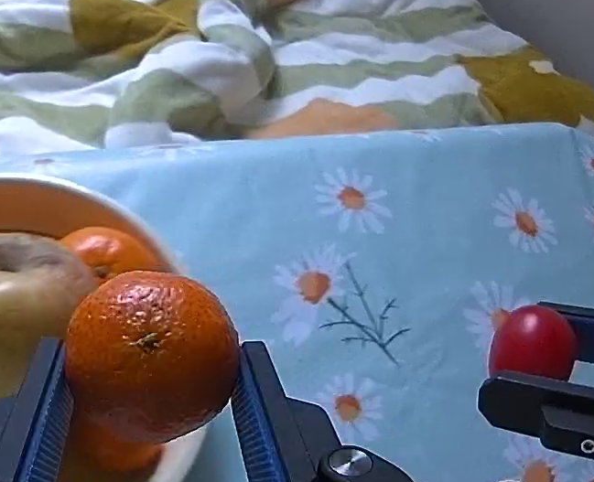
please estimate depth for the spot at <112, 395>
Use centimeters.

9.9 centimeters

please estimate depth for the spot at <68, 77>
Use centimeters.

62.7 centimeters

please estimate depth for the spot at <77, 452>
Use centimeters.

21.1 centimeters

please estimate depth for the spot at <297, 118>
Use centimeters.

65.8 centimeters

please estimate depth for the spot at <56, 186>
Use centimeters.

27.1 centimeters

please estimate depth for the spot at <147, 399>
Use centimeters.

10.0 centimeters

